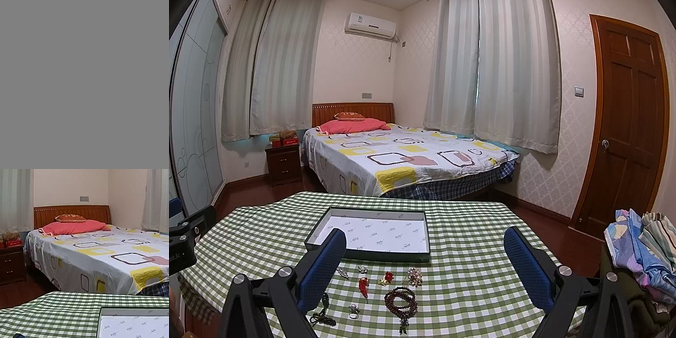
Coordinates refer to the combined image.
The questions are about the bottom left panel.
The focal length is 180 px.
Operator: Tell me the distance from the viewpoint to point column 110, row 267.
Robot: 0.96 m.
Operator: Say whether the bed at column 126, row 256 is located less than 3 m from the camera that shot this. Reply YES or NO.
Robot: YES.
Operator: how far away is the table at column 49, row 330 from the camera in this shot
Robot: 0.54 m.
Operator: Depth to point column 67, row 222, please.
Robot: 2.51 m.
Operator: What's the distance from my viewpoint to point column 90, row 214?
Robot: 3.09 m.
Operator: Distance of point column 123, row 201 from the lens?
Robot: 2.96 m.
